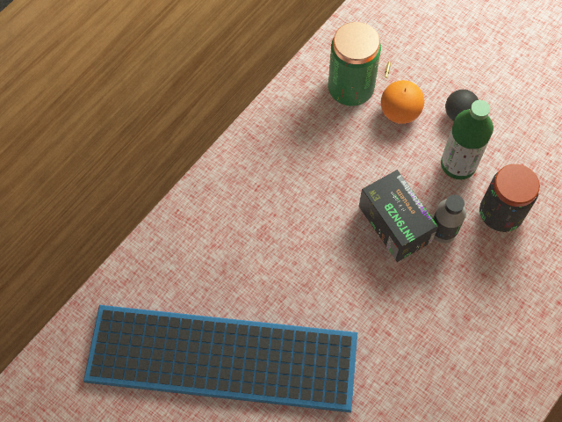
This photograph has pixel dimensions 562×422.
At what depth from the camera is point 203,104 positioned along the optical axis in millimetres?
2008

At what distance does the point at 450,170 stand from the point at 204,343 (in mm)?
528

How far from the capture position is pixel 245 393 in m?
1.361

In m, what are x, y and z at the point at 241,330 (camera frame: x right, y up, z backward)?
(-0.066, -0.196, -1.401)

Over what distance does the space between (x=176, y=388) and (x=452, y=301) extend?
48.2 cm

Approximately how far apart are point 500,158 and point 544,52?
254 millimetres

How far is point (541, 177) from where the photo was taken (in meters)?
1.528

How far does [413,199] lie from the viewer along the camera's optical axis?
1431 millimetres

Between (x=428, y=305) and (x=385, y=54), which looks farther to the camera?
(x=385, y=54)

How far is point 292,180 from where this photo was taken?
5.019 feet

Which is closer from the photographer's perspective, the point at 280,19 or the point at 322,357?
the point at 322,357

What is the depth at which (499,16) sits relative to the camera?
5.482ft

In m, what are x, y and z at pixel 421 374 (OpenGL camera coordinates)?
(0.228, -0.265, -1.385)

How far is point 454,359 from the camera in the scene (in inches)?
54.91

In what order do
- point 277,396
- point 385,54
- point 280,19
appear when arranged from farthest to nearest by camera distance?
point 280,19, point 385,54, point 277,396

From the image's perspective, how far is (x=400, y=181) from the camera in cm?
144.5

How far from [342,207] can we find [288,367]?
307 mm
